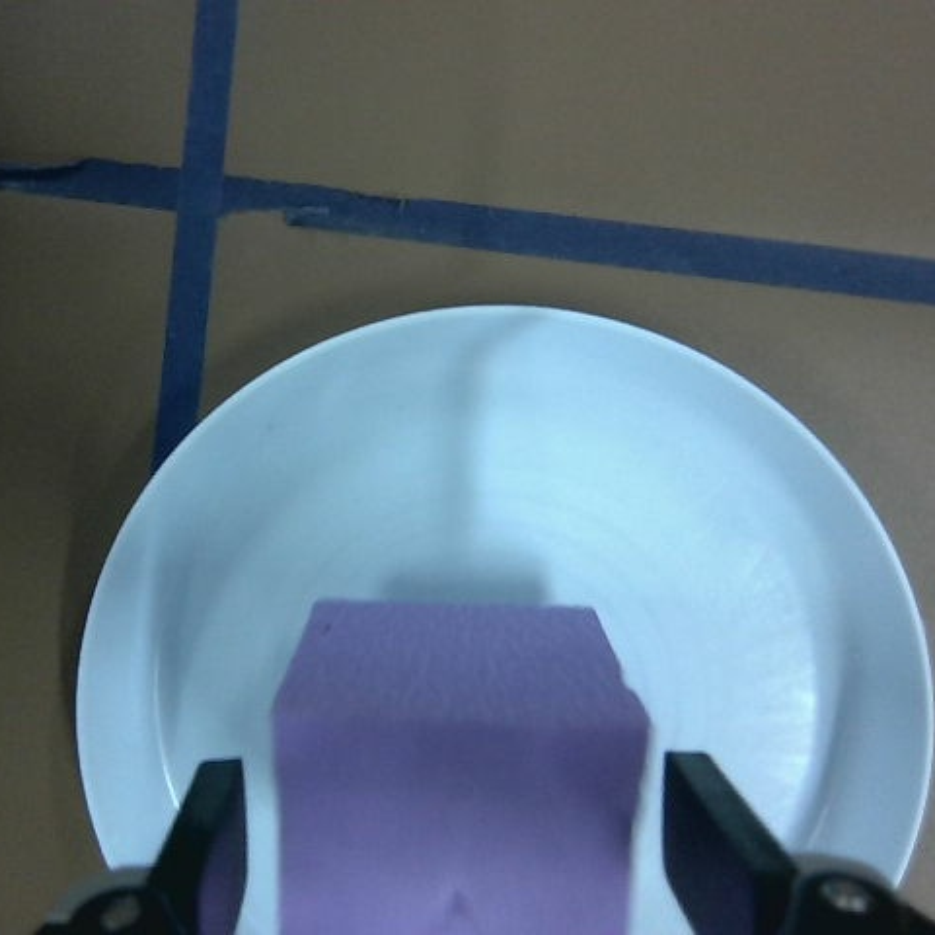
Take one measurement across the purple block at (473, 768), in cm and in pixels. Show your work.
Real size: about 6.8 cm
Edge pixels: (273, 768), (645, 768)
Size in the image = 645 - 273 = 372 px
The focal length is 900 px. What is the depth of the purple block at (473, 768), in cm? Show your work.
Distance = focal length * real size / size in the image = 900 * 6.8 / 372 = 16.5 cm
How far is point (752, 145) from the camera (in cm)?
21.5
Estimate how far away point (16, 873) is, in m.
0.234
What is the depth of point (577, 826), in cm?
16.4
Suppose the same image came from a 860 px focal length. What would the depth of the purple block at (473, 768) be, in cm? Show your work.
Distance = focal length * real size / size in the image = 860 * 6.8 / 372 = 15.7 cm
